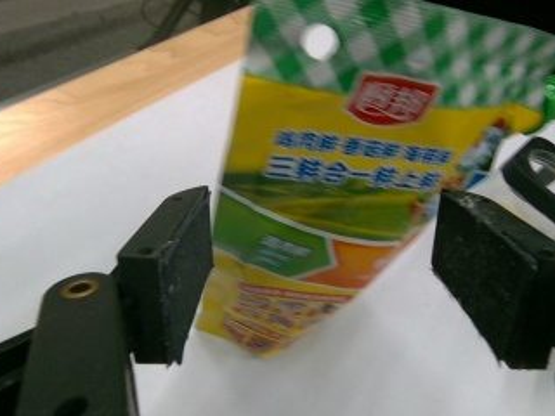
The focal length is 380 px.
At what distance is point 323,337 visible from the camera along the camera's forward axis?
0.819 feet

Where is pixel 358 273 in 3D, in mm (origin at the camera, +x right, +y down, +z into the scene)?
(34, 27, 157)

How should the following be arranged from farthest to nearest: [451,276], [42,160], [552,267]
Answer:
[42,160]
[451,276]
[552,267]

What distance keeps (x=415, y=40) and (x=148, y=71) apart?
0.34 m

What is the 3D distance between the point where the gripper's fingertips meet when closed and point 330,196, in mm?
19

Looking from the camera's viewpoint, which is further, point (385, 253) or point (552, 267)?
point (385, 253)

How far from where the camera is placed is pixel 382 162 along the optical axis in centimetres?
12.2

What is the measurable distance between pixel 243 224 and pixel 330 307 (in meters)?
0.07

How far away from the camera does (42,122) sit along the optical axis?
0.31 m

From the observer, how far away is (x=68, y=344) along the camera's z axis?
58 millimetres

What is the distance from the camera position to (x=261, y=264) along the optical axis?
0.495 feet

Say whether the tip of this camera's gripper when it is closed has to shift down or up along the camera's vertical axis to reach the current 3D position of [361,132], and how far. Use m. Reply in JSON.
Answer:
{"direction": "up", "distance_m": 0.025}

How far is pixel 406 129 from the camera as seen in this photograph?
115 millimetres

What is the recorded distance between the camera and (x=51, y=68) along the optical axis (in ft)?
4.25

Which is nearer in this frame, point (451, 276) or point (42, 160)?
point (451, 276)

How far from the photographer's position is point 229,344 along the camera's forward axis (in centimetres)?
23.1

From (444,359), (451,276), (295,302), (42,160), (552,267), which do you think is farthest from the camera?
(42,160)

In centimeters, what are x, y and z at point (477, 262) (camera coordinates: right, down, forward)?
(4.6, 1.3, 8.5)

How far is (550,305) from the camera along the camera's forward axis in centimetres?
7.0

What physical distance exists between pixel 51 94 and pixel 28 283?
0.19 metres

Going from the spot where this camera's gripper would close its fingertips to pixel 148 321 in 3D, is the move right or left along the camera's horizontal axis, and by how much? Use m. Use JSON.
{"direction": "left", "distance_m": 0.038}

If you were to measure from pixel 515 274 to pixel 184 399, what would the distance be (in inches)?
7.51

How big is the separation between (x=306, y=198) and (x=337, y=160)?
0.057ft

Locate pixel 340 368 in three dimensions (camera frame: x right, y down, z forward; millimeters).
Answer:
(41, 103, 240)

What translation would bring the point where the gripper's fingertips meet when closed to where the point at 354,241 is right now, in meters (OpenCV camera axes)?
(0.017, 0.011, 0.032)

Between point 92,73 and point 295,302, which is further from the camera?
point 92,73

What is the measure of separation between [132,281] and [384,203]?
0.09 m
